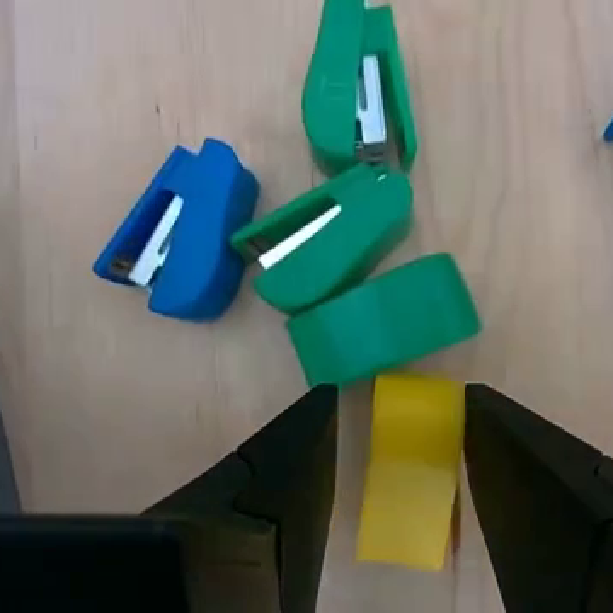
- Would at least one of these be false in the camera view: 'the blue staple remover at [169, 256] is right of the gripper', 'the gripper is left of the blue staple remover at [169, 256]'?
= yes
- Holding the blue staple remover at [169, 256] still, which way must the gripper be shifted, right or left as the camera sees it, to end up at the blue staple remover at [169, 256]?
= left
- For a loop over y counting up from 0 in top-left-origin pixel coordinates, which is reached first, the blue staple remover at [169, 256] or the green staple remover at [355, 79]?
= the green staple remover
